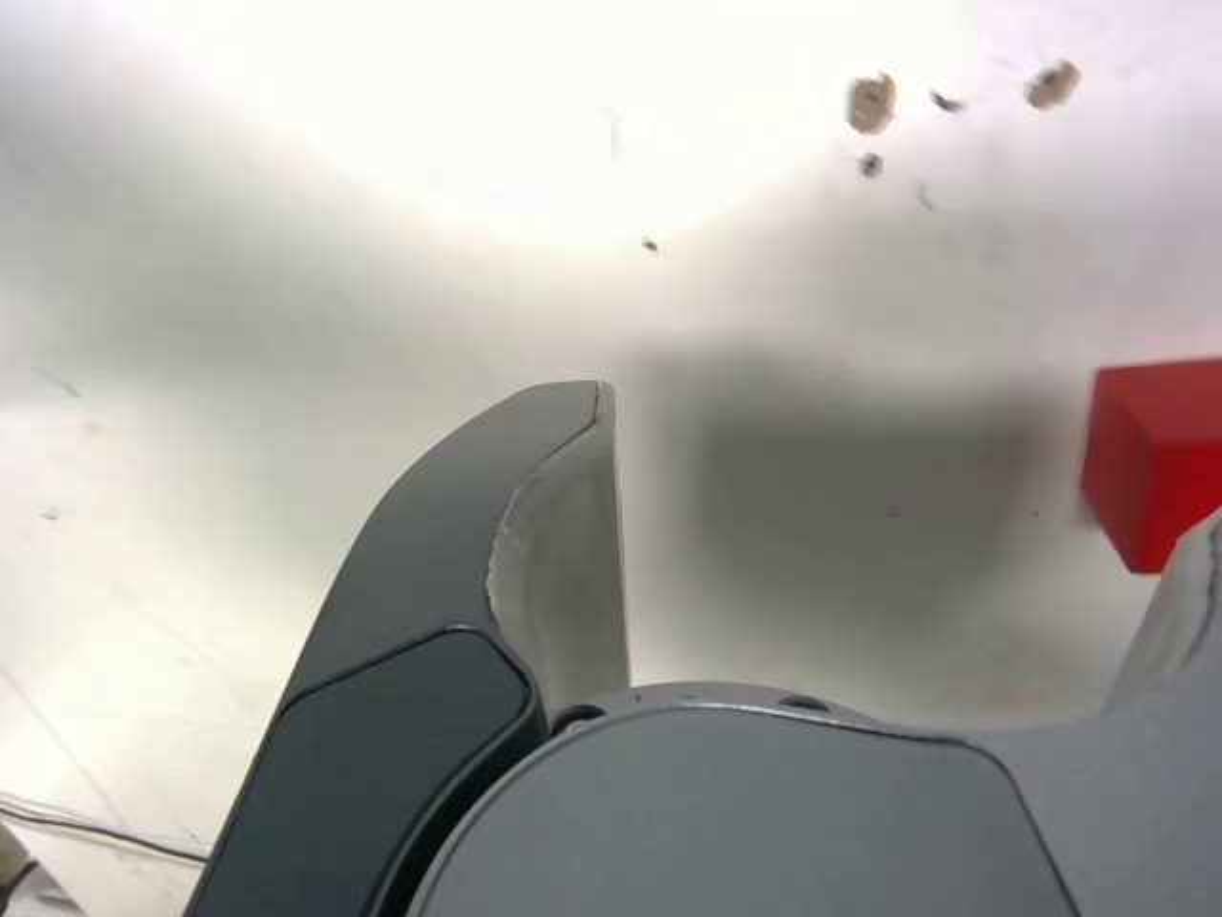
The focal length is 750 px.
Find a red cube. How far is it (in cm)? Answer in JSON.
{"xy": [1152, 476], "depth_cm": 17.3}
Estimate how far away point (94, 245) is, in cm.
24.2
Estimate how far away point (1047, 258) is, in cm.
18.9
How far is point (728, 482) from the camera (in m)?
0.244
